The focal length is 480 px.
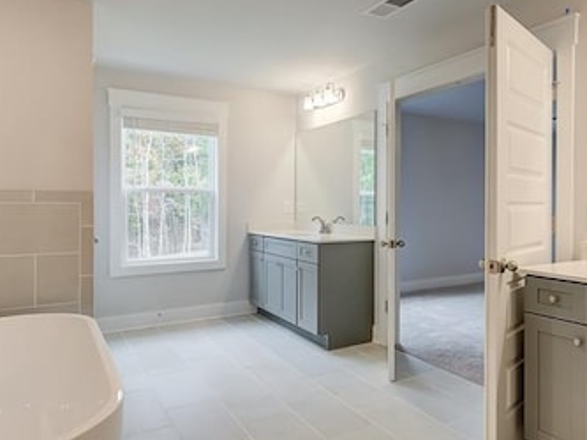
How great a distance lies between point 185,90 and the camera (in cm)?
471

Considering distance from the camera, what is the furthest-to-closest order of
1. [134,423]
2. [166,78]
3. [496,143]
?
[166,78] → [134,423] → [496,143]

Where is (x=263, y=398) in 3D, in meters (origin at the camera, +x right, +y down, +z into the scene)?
(-0.15, 1.06, 2.92)

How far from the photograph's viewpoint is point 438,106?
574 centimetres

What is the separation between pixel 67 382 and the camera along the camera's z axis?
89.1 inches

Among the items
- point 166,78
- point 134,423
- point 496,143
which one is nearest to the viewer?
point 496,143

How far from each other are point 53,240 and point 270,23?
186cm

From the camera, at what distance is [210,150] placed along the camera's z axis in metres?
4.88

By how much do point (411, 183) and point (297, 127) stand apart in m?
1.91

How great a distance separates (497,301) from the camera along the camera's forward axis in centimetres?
192

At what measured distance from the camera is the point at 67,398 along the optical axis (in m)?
2.21

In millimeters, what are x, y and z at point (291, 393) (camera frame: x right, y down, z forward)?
(13, 1061, 2985)

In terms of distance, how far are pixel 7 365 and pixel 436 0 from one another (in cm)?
287

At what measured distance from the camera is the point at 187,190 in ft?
15.8

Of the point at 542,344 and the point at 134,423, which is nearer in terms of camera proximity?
the point at 542,344

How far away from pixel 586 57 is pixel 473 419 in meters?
1.99

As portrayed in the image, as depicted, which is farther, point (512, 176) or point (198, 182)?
point (198, 182)

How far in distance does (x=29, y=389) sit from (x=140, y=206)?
2490 millimetres

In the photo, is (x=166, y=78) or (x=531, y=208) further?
(x=166, y=78)

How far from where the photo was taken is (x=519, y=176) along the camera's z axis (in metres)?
2.01

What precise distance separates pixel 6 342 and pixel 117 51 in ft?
7.98

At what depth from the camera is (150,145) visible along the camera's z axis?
4665 mm

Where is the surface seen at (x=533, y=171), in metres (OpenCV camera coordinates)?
(1.14, -0.23, 2.13)
